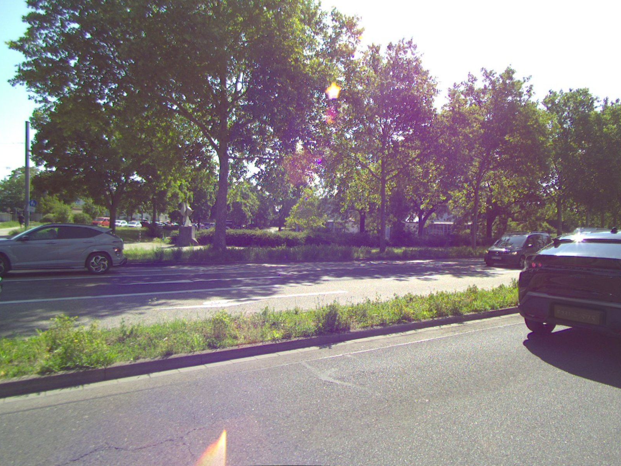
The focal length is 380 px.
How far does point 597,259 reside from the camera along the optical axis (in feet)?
14.8

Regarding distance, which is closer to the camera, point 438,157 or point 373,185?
point 438,157

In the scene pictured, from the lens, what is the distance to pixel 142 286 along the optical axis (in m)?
9.01

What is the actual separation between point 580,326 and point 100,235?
484 inches

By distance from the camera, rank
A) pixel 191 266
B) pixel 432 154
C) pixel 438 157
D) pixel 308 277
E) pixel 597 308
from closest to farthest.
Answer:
pixel 597 308, pixel 308 277, pixel 191 266, pixel 438 157, pixel 432 154

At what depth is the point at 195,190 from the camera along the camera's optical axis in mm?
50114

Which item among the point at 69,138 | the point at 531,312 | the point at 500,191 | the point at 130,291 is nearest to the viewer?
the point at 531,312

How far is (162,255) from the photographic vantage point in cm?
1626

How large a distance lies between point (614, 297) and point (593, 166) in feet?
146

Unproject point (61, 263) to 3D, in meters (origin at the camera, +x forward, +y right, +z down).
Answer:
(11.23, -7.56, 0.90)

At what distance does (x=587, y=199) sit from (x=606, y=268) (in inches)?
2224

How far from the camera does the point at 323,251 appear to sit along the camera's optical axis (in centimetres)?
2124

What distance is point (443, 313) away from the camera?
6849 millimetres

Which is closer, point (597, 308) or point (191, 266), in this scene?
point (597, 308)

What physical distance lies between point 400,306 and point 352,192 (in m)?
23.1

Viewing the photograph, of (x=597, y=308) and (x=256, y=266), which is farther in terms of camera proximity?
(x=256, y=266)

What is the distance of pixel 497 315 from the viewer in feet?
17.8

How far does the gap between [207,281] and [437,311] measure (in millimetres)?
6061

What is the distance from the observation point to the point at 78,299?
714cm

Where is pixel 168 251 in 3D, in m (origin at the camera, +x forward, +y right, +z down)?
(18.43, -6.99, 0.86)

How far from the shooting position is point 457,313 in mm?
7039

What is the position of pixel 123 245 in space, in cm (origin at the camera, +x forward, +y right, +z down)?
(1223, -614, 39)

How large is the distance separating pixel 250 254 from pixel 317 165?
37.9 feet
